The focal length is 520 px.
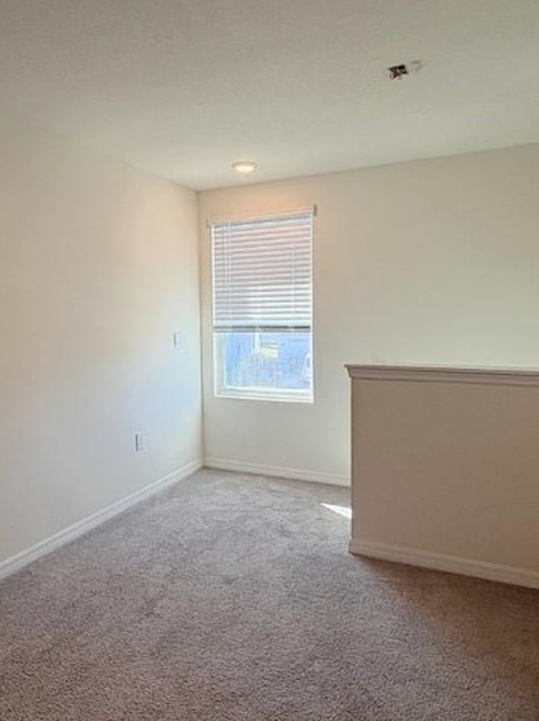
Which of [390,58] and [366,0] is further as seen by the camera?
[390,58]

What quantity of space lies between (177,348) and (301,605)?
2381mm

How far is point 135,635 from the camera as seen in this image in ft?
7.27

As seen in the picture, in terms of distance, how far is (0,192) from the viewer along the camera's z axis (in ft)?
8.59

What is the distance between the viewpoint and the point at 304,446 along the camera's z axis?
4415 mm

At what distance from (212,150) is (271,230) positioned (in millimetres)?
1072

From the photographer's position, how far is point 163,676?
1.97 metres

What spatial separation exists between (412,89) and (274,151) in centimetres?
109

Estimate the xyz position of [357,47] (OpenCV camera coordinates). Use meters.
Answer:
(0.34, -1.29, 2.24)

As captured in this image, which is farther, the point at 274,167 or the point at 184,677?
the point at 274,167

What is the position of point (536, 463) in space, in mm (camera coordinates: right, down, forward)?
(1278, 503, 2719)

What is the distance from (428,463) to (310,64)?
204 cm

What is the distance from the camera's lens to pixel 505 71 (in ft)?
8.47

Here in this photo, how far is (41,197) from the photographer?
288 centimetres

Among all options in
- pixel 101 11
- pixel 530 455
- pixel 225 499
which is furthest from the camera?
pixel 225 499

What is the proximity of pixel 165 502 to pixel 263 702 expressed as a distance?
2066mm

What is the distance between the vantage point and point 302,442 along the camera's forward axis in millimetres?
4414

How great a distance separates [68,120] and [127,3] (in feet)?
3.87

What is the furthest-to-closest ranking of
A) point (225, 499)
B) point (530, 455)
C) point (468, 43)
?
1. point (225, 499)
2. point (530, 455)
3. point (468, 43)

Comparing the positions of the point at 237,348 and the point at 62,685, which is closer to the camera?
the point at 62,685

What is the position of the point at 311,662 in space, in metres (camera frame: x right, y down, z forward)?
(0.15, 1.20, 2.10)

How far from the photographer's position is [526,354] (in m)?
3.77

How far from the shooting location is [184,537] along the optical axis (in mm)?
3199
